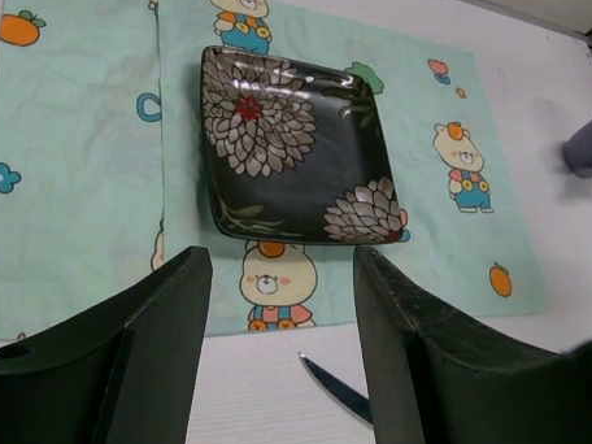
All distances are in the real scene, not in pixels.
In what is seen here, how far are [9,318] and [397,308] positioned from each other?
32.2 cm

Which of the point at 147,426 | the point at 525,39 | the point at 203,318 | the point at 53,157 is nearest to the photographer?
the point at 147,426

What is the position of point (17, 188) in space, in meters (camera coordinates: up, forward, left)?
(0.024, 0.365, 0.202)

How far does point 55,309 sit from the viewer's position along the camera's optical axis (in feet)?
1.15

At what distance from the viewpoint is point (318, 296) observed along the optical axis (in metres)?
0.45

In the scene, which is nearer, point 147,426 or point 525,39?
point 147,426

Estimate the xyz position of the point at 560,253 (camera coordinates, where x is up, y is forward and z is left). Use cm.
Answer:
(-3.9, 61.9, -32.3)

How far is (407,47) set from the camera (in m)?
0.63

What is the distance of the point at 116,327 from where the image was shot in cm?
8.6

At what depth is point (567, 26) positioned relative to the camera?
0.89 meters

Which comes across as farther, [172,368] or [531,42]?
[531,42]

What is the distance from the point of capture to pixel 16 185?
36.6cm

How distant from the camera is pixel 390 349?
0.299 feet

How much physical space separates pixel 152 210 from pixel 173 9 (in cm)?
21.4

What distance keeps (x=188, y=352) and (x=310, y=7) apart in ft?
1.76

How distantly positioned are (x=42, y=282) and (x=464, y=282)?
0.39m

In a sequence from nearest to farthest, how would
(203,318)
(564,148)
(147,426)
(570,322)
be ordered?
1. (147,426)
2. (203,318)
3. (570,322)
4. (564,148)

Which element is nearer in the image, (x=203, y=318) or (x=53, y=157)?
(x=203, y=318)

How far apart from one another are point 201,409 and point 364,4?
1.657ft

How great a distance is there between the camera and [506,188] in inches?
24.28

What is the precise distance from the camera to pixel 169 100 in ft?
1.47

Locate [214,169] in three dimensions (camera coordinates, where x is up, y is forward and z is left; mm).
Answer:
(44, 422, 67)
